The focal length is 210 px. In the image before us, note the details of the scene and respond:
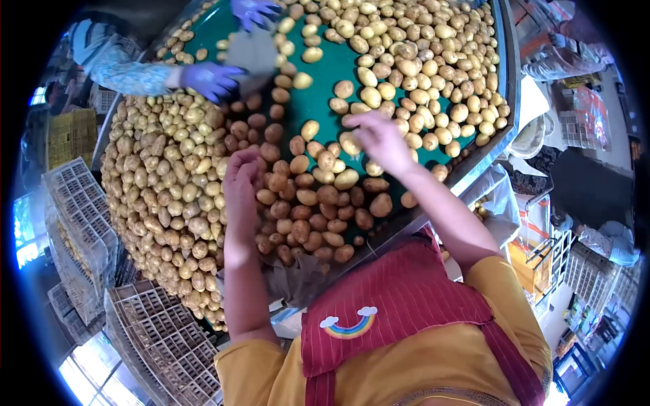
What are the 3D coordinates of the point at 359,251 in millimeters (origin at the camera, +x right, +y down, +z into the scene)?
(65, 104, 476)

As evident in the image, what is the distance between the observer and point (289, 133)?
17.76 inches

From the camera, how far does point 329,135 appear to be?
447mm

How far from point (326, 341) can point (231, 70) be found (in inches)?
21.67

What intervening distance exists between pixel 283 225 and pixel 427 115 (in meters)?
0.415

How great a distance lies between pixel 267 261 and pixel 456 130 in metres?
0.529

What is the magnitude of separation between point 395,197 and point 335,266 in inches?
8.39

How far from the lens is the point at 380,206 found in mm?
432

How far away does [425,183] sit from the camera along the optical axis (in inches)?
12.18

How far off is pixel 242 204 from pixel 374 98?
336 millimetres

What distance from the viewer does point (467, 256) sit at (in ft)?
0.941

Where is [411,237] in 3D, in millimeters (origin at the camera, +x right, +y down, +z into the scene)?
(165, 63, 406)

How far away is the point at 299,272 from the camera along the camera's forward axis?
1.481 ft

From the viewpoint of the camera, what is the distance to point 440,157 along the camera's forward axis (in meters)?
0.438

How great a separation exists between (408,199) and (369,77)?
0.940 ft

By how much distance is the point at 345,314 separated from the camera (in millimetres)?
214

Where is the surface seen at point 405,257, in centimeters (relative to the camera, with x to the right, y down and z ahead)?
(12.9, 8.9, 34.2)

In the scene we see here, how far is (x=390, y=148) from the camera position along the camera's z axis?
1.028ft
